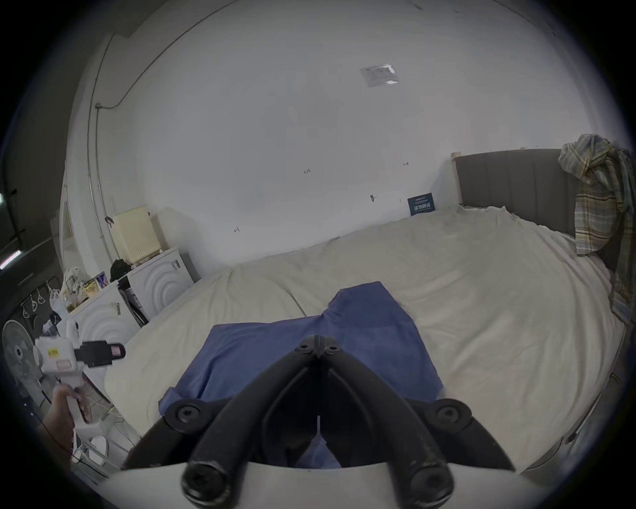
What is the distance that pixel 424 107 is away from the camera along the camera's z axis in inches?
32.89

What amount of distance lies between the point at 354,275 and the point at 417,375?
0.408m

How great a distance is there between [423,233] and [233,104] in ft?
4.778

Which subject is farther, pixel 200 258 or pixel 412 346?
pixel 200 258

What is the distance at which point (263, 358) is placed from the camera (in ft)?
1.290

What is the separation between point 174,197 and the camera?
4.224 feet

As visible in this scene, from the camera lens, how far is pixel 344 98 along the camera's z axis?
0.902 metres

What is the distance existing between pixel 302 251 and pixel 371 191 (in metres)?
0.562

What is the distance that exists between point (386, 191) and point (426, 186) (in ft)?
0.912

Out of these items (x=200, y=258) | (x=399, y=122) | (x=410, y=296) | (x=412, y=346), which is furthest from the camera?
(x=200, y=258)

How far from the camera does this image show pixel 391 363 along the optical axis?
0.275 m

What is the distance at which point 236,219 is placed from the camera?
4.219 feet

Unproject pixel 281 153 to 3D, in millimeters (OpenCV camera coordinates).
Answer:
(-233, -644, 1081)

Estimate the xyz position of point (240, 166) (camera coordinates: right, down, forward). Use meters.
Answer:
(-0.529, -0.607, 1.138)

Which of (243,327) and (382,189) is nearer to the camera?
(243,327)

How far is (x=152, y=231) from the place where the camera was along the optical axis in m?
1.269

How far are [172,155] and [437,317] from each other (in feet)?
6.441

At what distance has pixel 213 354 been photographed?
440 millimetres

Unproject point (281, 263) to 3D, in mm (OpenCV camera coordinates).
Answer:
(-200, 48, 1010)

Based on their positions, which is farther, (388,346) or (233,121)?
(233,121)

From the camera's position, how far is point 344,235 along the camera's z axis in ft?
3.700

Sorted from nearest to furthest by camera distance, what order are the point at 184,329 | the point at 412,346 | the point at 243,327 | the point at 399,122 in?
the point at 412,346 < the point at 243,327 < the point at 184,329 < the point at 399,122

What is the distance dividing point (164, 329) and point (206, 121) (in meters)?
1.417
